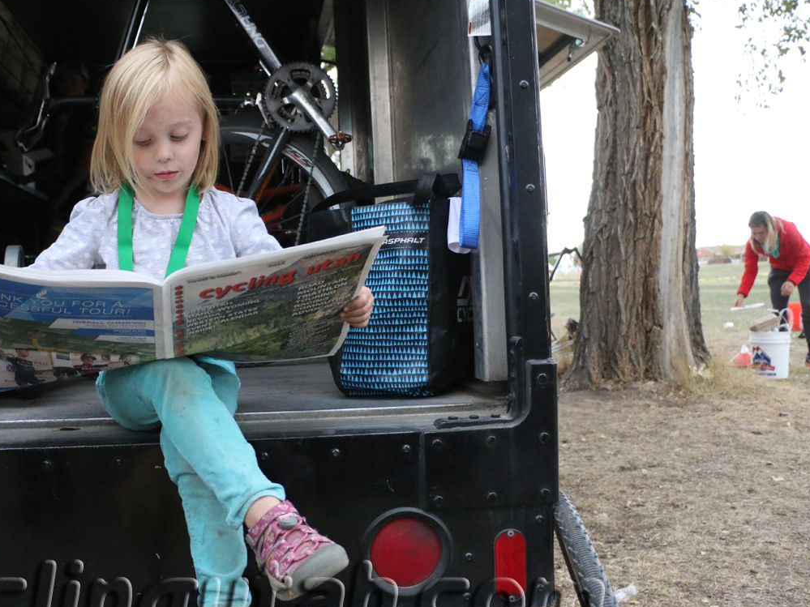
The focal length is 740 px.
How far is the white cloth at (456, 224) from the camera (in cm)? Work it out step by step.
Endpoints: (450, 197), (462, 253)
True size ≈ 12.5 cm
Size in pixels = √((462 − 450)² + (253 − 197)²) = 57 px
Distance = focal length × true size / size in pixels = 740 × 12.5 / 57 = 162.3 cm
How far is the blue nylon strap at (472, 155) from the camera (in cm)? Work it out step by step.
Endpoints: (481, 63), (463, 247)
True size ≈ 37.3 cm
Size in pixels = √((481 − 463)² + (247 − 63)²) = 185 px
Distance = focal length × true size / size in pixels = 740 × 37.3 / 185 = 149.2 cm
